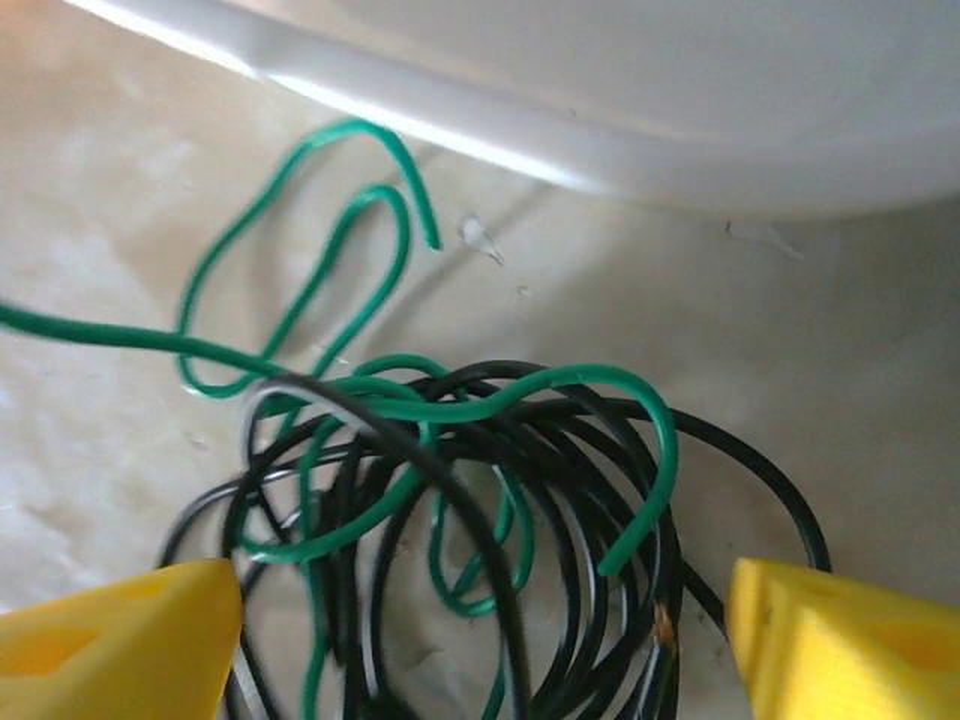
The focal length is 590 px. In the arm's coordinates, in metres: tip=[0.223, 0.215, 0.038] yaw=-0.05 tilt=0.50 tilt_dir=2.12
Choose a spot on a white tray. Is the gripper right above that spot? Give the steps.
White tray: at (632, 143)
Going straight down, the gripper lands at: (523, 534)
Error right in the image ≈ 0.021 m
Error up in the image ≈ 0.076 m
Image right, in the arm's axes = (cos(yaw), sin(yaw)) = (cos(-0.05), sin(-0.05)) = (0.999, -0.050)
Image up, in the arm's axes = (-sin(yaw), cos(yaw)) = (0.050, 0.999)
Move = error right · image right + error up · image up = 0.021 · (0.999, -0.050) + 0.076 · (0.050, 0.999) = (0.025, 0.075) m
Target = tip + move = (0.223, 0.215) + (0.025, 0.075) = (0.248, 0.290) m
Distance to move = √(0.025² + 0.075²) = 0.079 m
Lined up (within 0.02 m)? 0.079 ≥ 0.02, so no
